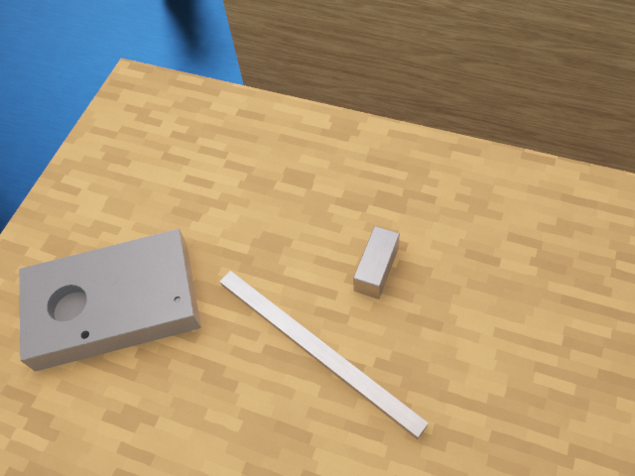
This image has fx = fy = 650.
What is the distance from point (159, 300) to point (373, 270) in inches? 8.8
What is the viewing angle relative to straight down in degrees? 31
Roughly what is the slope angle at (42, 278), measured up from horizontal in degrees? 0
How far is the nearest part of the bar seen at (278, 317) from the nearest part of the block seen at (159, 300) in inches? 1.2
